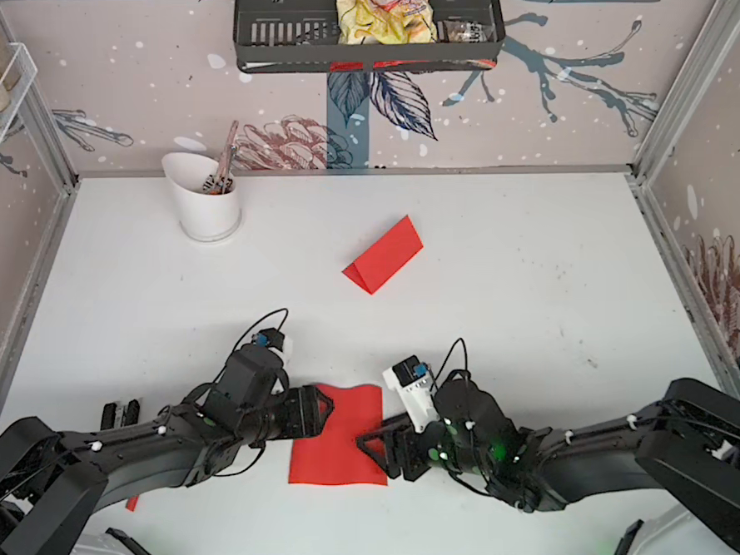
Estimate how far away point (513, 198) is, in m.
1.209
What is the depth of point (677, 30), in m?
1.068
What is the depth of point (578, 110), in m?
1.205
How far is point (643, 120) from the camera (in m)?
1.215
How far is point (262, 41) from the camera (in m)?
0.943
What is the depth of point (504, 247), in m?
1.108
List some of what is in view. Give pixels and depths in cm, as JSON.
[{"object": "white utensil cup", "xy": [202, 215], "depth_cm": 109.1}, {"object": "wooden utensil in cup", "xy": [221, 182], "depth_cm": 111.1}]
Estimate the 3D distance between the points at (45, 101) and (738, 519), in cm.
116.8
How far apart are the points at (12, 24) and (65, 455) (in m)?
0.802
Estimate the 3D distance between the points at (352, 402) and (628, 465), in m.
0.457
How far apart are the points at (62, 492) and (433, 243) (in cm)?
78.5
